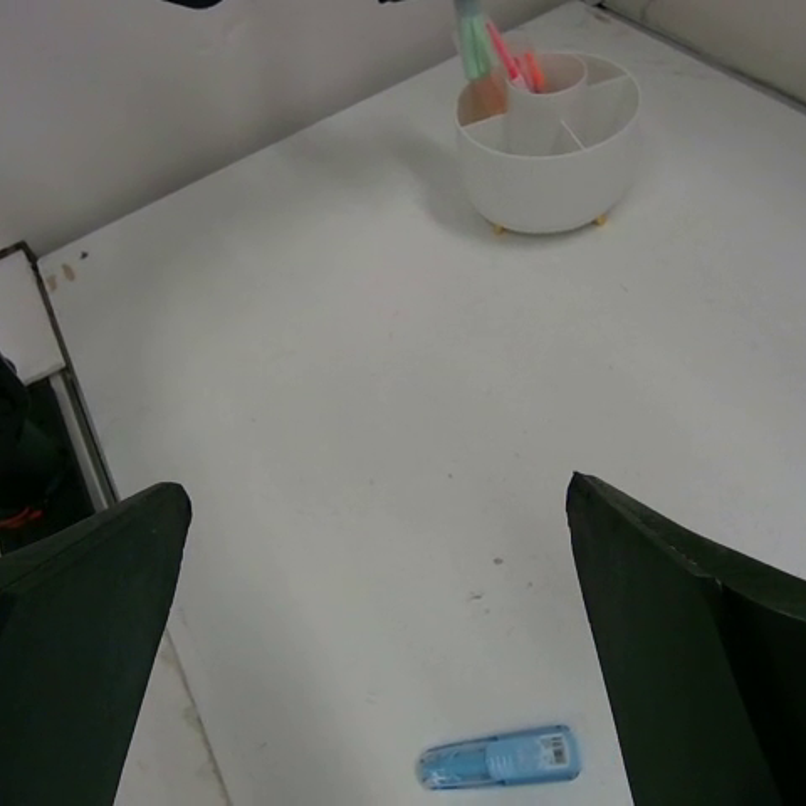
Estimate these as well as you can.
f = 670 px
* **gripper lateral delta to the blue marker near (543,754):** Right: 8.2 cm.
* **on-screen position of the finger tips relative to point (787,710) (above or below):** Above.
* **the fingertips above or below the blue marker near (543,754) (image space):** Above.
